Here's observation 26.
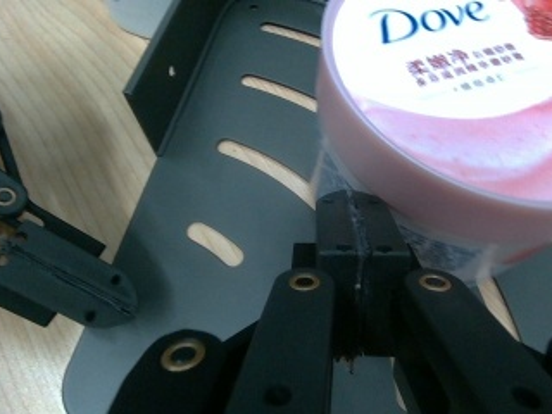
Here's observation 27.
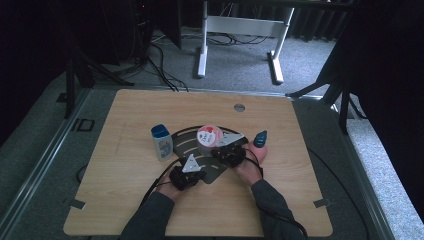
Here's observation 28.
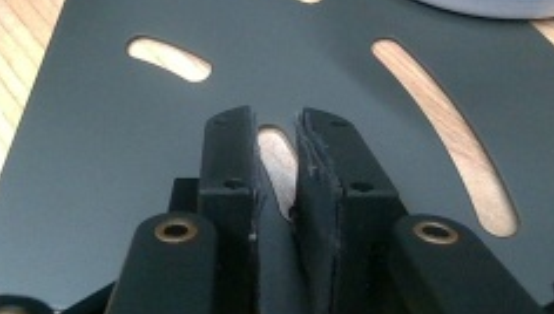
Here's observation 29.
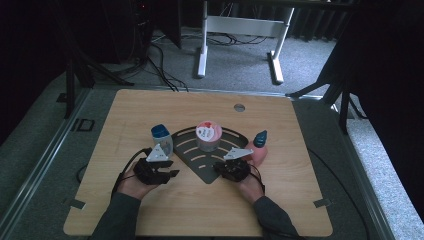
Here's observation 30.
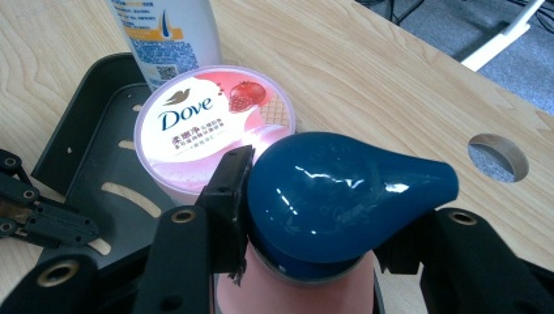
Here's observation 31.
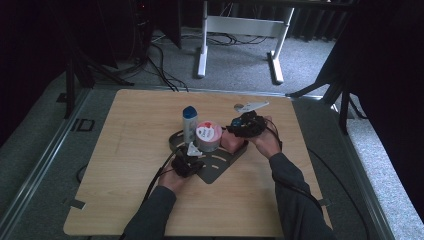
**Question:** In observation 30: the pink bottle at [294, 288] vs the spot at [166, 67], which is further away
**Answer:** The spot at [166, 67]

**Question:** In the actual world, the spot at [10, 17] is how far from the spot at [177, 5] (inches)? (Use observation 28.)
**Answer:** 2.0 in

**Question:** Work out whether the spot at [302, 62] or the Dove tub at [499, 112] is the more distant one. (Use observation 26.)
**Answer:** The spot at [302, 62]

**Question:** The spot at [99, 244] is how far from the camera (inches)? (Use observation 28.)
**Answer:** 4.2 in

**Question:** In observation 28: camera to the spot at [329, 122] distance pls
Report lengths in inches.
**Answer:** 3.6 in

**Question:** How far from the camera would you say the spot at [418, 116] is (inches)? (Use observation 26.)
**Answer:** 2.9 in

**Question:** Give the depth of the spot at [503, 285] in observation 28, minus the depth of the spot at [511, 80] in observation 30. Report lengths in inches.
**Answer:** -43.8 in

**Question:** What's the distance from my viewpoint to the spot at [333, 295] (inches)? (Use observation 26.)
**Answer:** 2.7 in

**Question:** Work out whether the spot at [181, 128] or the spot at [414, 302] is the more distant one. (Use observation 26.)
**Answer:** The spot at [181, 128]

